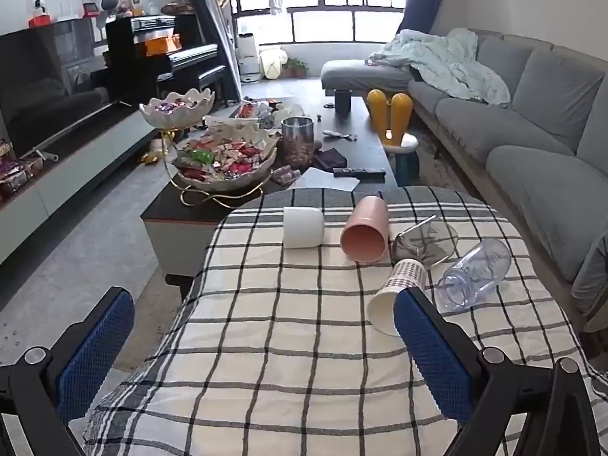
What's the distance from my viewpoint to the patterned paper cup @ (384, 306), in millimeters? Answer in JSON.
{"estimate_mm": 350}
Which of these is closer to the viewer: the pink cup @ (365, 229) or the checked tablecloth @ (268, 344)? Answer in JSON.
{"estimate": "checked tablecloth"}
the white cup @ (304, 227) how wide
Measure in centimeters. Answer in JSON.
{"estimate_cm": 6.7}
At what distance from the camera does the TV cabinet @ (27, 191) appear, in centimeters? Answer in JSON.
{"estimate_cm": 116.9}
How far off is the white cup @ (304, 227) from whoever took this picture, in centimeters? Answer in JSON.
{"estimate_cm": 48.9}
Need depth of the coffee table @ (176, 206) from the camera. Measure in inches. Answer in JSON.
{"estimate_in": 33.2}
